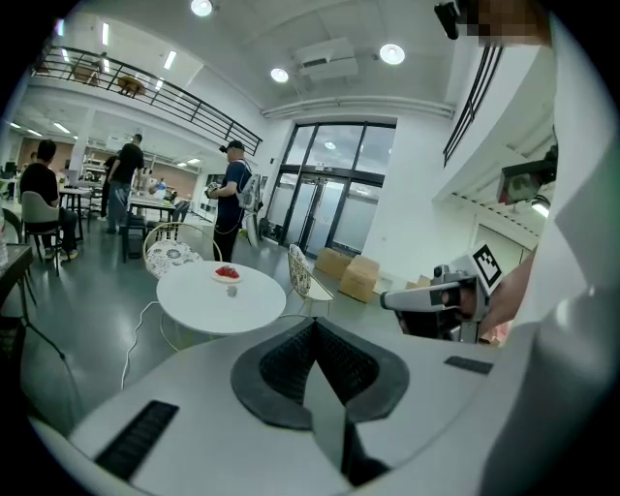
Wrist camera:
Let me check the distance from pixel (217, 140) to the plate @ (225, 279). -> around 4.91 m
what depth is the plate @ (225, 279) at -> around 0.54 m
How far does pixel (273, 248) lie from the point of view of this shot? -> around 4.04 m
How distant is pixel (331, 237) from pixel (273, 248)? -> around 1.64 m
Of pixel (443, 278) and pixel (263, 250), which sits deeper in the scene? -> pixel (263, 250)
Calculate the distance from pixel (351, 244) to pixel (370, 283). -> around 1.56 m
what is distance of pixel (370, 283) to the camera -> around 2.28 m
